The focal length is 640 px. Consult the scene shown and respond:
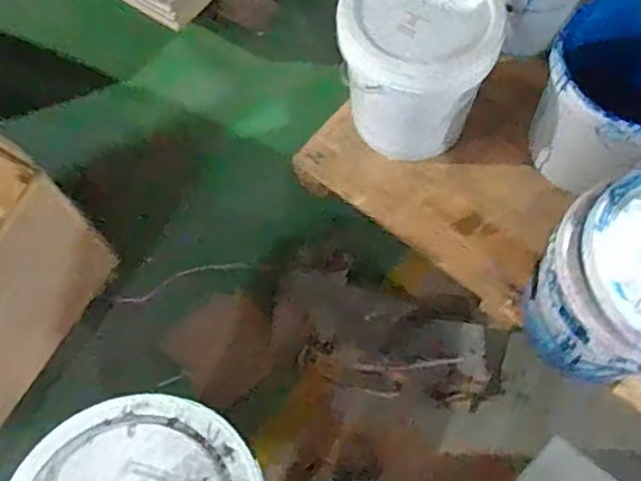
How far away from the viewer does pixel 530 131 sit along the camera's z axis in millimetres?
1436

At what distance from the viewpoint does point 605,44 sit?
1242 millimetres

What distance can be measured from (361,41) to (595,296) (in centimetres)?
63.2

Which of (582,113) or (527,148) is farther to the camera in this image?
(527,148)

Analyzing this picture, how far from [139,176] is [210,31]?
428 mm

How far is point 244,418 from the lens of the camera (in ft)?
4.689

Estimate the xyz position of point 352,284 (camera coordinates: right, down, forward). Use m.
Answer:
(0.079, 0.100, 1.499)

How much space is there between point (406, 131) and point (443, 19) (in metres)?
0.301

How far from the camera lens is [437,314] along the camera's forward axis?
4.742ft

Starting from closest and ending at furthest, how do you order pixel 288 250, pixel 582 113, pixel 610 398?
pixel 582 113
pixel 610 398
pixel 288 250

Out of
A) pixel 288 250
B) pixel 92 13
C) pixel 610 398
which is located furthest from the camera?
pixel 92 13

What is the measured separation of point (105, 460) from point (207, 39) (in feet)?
3.828

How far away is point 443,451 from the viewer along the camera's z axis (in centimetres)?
136.7

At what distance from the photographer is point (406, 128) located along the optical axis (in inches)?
53.48

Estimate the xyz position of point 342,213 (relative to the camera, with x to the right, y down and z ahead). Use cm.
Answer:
(5.6, -6.7, 153.2)

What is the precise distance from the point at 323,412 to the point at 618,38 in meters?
1.005

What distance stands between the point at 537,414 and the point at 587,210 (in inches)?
23.30

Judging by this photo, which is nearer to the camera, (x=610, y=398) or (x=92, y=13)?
(x=610, y=398)

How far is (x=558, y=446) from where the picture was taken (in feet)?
4.417

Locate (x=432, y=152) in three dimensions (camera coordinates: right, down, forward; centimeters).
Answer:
(25.7, -20.2, 143.4)

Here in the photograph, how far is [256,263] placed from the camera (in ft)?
5.095

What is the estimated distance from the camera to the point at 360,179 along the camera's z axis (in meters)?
1.452

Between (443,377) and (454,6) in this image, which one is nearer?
(454,6)
